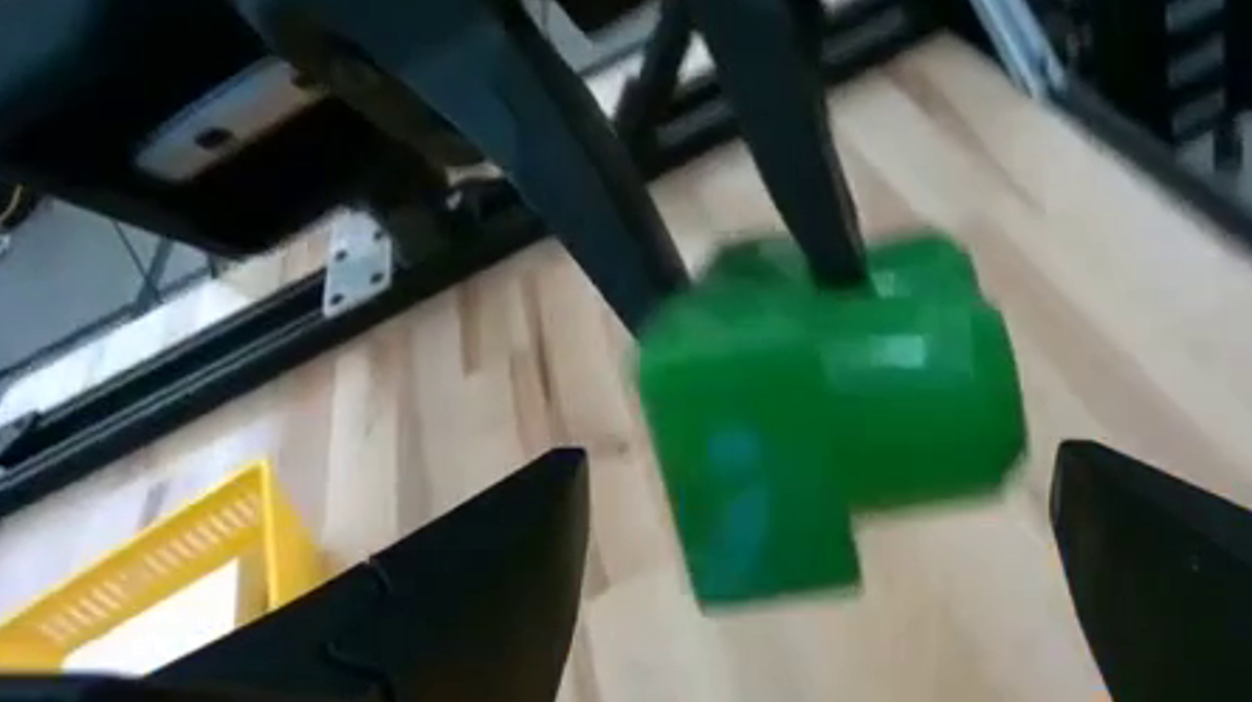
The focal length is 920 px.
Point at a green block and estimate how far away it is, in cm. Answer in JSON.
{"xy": [833, 407], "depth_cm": 9.4}
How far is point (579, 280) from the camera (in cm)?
55.0
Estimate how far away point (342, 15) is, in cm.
11.9
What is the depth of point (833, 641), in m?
0.332
